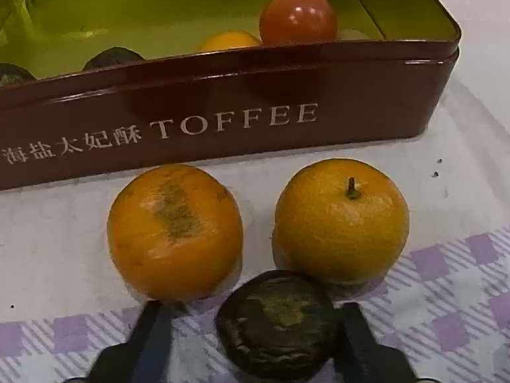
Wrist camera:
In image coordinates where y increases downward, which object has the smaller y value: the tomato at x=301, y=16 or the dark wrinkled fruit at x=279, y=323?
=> the tomato
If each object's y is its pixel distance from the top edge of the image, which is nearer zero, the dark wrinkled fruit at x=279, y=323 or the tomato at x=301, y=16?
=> the tomato
